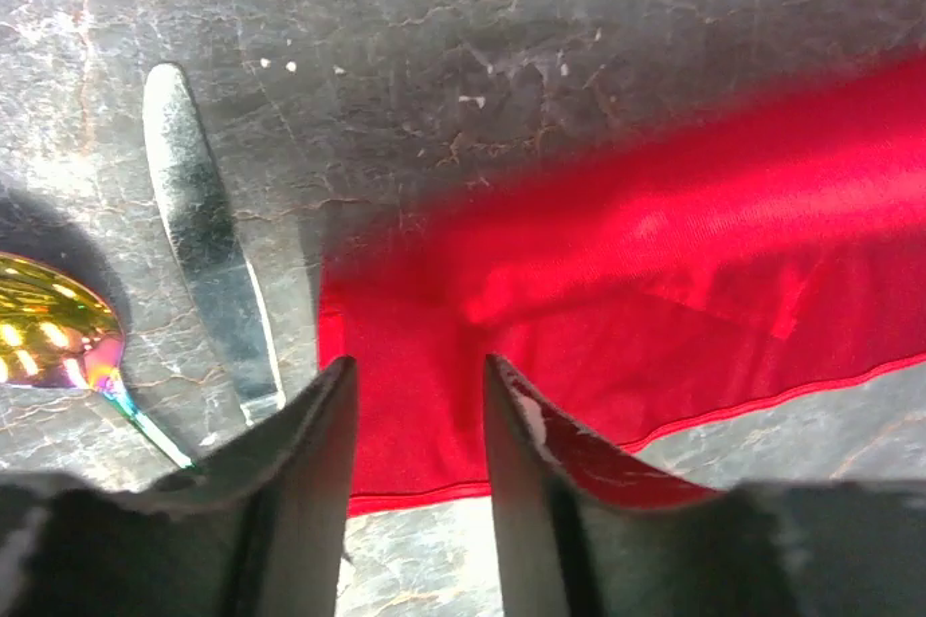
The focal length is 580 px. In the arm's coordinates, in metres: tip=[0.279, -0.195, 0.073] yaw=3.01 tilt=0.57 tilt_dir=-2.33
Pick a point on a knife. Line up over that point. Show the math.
Knife: at (192, 200)
Going straight down, the gripper lands at: (356, 282)
Gap right in the image: about -0.049 m
Gap up in the image: about 0.035 m
Image right, in the arm's axes = (cos(yaw), sin(yaw)) = (cos(3.01), sin(3.01)) = (-0.991, 0.131)
Image up, in the arm's axes = (-sin(yaw), cos(yaw)) = (-0.131, -0.991)
Move = gap right * image right + gap up * image up = -0.049 * (-0.991, 0.131) + 0.035 * (-0.131, -0.991) = (0.044, -0.041) m
Goal = tip + move = (0.279, -0.195) + (0.044, -0.041) = (0.323, -0.236) m
Distance to move = sqrt(0.044^2 + (-0.041)^2) = 0.060 m
Lined up before moving (within 0.02 m)? 0.060 >= 0.02, so no
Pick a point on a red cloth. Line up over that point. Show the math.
Red cloth: at (702, 275)
Going straight down, the gripper lands at: (356, 282)
Gap right in the image: about 0.153 m
Gap up in the image: about -0.019 m
Image right, in the arm's axes = (cos(yaw), sin(yaw)) = (cos(3.01), sin(3.01)) = (-0.991, 0.131)
Image up, in the arm's axes = (-sin(yaw), cos(yaw)) = (-0.131, -0.991)
Move = gap right * image right + gap up * image up = 0.153 * (-0.991, 0.131) + (-0.019) * (-0.131, -0.991) = (-0.149, 0.039) m
Goal = tip + move = (0.279, -0.195) + (-0.149, 0.039) = (0.130, -0.156) m
Distance to move = sqrt((-0.149)^2 + 0.039^2) = 0.154 m
Lined up before moving (within 0.02 m)? 0.154 >= 0.02, so no
